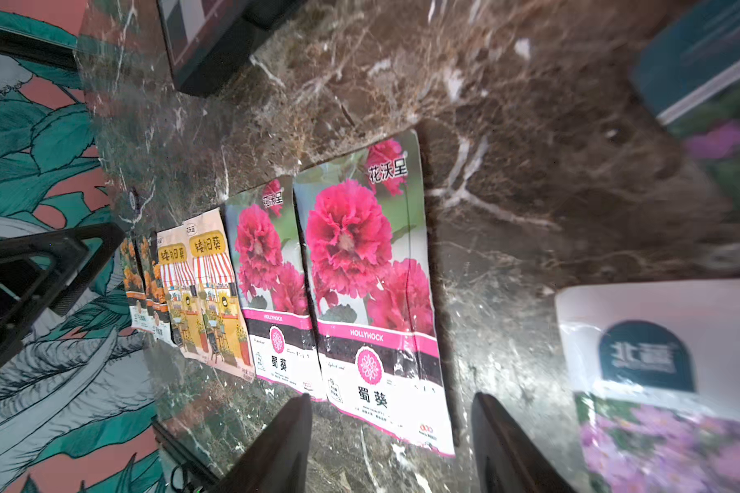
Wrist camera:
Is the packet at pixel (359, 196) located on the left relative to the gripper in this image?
yep
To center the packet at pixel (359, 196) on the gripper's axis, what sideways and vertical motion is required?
1.8cm left, 4.1cm up
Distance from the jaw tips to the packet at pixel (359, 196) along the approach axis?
10.6cm
